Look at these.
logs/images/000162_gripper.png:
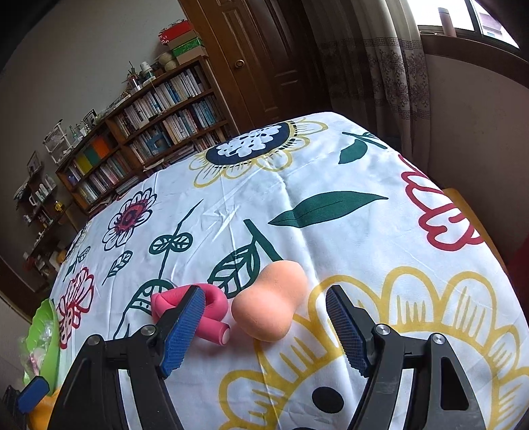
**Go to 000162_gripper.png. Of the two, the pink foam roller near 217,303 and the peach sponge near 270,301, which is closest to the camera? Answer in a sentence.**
The nearer one is the peach sponge.

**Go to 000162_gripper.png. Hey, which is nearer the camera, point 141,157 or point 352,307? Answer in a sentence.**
Point 352,307 is closer to the camera.

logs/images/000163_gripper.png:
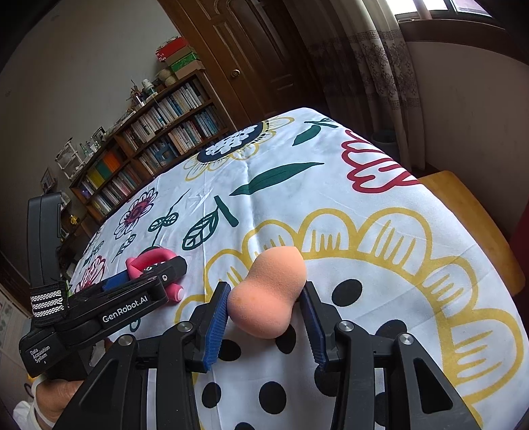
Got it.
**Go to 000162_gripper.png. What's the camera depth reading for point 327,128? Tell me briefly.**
Depth: 310 millimetres.

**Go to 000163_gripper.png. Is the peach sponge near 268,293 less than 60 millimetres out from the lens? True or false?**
False

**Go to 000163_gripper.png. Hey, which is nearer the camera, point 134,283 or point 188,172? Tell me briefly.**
Looks like point 134,283.

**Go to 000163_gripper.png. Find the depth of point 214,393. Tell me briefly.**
Estimated at 94 millimetres.

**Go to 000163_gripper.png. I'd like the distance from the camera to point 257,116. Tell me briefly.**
Maybe 1573 millimetres.

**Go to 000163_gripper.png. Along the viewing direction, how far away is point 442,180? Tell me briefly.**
Approximately 576 millimetres.

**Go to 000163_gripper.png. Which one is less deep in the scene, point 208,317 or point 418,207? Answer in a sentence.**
That's point 208,317.

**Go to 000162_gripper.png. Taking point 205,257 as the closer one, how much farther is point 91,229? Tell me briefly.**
Roughly 206 millimetres farther from the camera.

